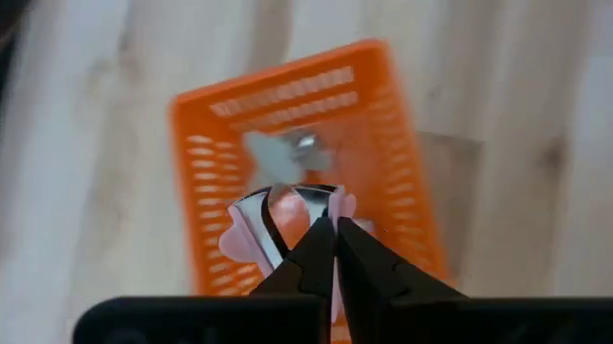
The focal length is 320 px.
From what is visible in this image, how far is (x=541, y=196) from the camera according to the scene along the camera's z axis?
0.590 feet

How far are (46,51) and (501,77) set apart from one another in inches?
13.07

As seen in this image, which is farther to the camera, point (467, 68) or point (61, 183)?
point (61, 183)

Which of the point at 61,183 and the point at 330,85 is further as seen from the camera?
the point at 61,183

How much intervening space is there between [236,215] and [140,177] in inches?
5.74

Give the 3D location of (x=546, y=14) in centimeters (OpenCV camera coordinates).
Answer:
(14.1, -9.3, 18.8)

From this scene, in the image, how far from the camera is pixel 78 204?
0.236 m

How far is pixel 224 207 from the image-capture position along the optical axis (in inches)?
7.23

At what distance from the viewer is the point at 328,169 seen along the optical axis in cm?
20.0

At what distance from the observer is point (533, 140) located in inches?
7.21

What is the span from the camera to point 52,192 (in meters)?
0.241

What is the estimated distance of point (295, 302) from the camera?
0.035 meters

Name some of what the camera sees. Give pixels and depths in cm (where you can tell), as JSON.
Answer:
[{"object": "pink handles", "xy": [340, 206]}, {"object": "pink stapler remover", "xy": [247, 230], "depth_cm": 11.6}]

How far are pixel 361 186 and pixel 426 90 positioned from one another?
7.1 centimetres

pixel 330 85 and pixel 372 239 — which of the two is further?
pixel 330 85

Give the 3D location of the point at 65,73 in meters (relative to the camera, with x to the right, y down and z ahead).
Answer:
(-0.188, -0.077, 0.248)

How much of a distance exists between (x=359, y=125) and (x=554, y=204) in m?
0.118

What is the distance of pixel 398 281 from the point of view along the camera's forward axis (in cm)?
6.4
